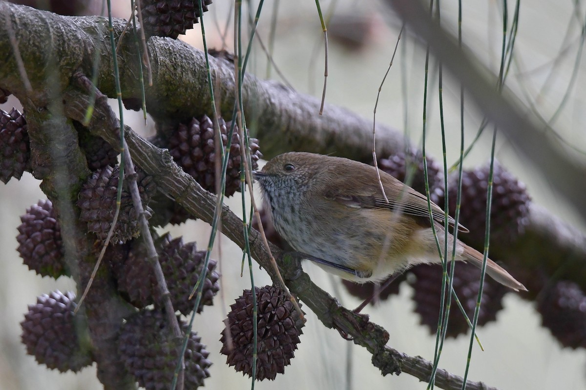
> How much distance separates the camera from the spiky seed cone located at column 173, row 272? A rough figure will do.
24 centimeters
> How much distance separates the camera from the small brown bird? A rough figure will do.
29 centimeters
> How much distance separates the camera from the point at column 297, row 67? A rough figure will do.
38 centimeters
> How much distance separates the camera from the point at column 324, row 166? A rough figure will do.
31 centimeters
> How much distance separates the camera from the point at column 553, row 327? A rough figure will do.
35 centimeters
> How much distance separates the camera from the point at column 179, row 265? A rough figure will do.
25 centimeters
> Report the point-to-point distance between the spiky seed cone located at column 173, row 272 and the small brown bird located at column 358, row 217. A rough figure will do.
7 centimeters
